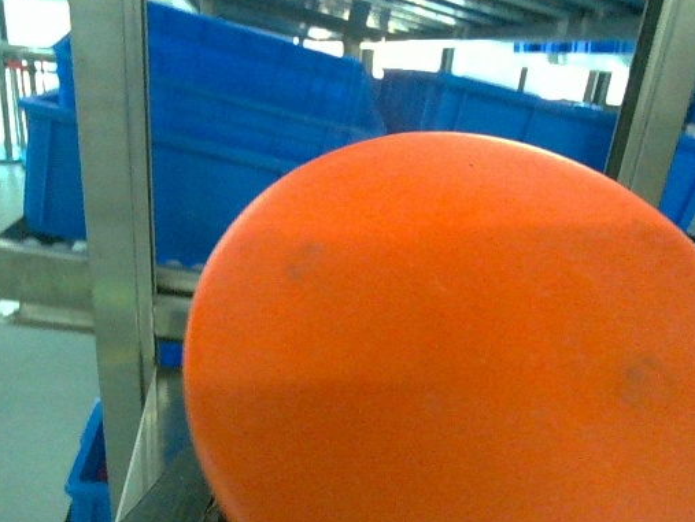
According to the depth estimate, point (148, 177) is 23.6 in from the camera.
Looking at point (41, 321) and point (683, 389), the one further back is point (41, 321).
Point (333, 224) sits 2.9 in from the camera.
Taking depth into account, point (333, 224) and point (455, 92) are 28.9 in apart.
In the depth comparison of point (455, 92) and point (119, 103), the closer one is point (119, 103).
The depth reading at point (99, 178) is 22.3 in.
